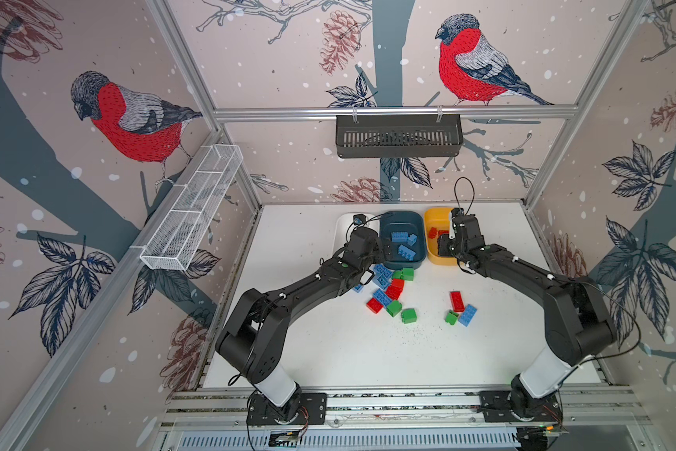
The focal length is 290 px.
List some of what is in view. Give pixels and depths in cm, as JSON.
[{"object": "blue lego in teal bin", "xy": [397, 235], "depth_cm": 109.8}, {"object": "black hanging wire basket", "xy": [362, 135], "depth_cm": 95.6}, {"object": "green lego", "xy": [395, 307], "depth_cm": 90.6}, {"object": "red lego long", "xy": [458, 305], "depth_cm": 91.4}, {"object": "blue lego", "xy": [465, 317], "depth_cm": 89.5}, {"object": "green lego bottom pair", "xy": [408, 315], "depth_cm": 89.4}]
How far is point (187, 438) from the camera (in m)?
0.712
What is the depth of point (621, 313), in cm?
79.4
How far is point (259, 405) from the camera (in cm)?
74.8
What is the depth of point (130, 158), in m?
0.662
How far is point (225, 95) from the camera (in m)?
0.920
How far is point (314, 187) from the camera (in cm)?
121.8
